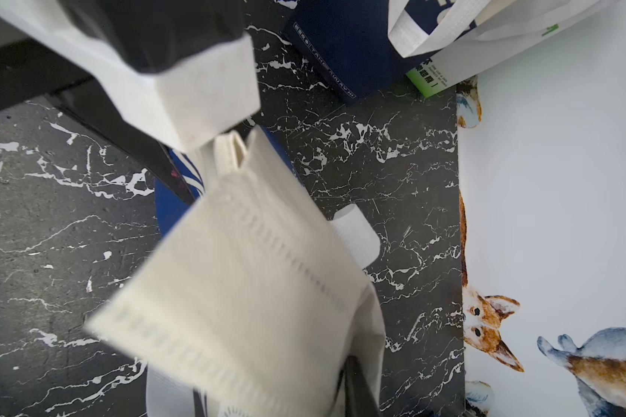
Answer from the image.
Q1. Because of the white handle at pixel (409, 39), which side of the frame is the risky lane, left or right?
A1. right

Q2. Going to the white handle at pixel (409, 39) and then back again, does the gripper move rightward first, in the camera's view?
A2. yes

